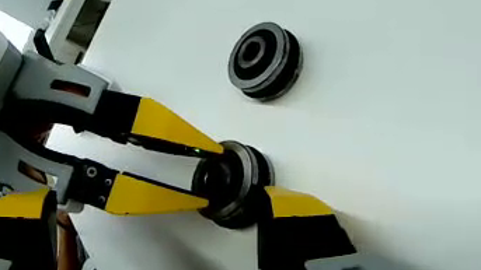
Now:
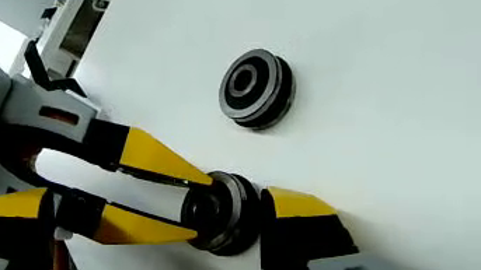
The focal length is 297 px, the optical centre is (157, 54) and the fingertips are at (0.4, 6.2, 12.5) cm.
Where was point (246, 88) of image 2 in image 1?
[254, 59]
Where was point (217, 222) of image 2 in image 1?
[228, 191]
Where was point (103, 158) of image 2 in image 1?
[113, 131]
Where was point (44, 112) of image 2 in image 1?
[55, 85]
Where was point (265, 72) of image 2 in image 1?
[273, 43]
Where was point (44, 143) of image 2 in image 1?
[55, 119]
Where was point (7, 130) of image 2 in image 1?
[18, 106]
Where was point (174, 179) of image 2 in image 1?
[185, 148]
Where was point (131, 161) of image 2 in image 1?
[142, 130]
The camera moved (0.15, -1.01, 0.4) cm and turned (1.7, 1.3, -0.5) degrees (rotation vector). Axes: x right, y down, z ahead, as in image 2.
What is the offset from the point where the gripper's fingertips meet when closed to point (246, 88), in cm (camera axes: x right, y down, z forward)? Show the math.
Same point in image 1: (254, 59)
Lens distortion: too large to triangulate
Estimated depth ~ 15.2 cm
Right of the camera ~ 4.7 cm
Down from the camera ~ 1.8 cm
Offset = (right, down, depth) - fingertips = (4.7, 1.8, 15.2) - (0.4, 6.2, 12.5) = (4.3, -4.4, 2.7) cm
If I closed now, would that point be between the fingertips? no
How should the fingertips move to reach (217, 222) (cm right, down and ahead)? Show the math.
Same point in image 1: (228, 191)
Lens distortion: too large to triangulate
Estimated depth ~ 11.7 cm
Right of the camera ~ 2.7 cm
Down from the camera ~ 7.6 cm
Offset = (right, down, depth) - fingertips = (2.7, 7.6, 11.7) - (0.4, 6.2, 12.5) = (2.3, 1.4, -0.8) cm
If I closed now, would that point be between the fingertips? maybe
